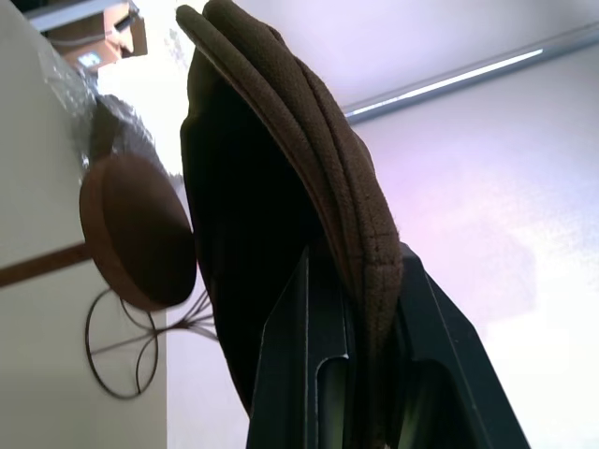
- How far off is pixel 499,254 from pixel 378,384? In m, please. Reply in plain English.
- Best guess: 0.732 metres.
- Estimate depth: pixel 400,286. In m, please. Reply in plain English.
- Approximately 0.065 metres.
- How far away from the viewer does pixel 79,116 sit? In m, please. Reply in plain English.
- 0.609 metres from the camera.
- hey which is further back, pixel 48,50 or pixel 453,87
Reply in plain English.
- I think pixel 453,87.
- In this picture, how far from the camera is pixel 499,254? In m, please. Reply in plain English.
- Pixel 499,254 sits about 0.694 metres away.
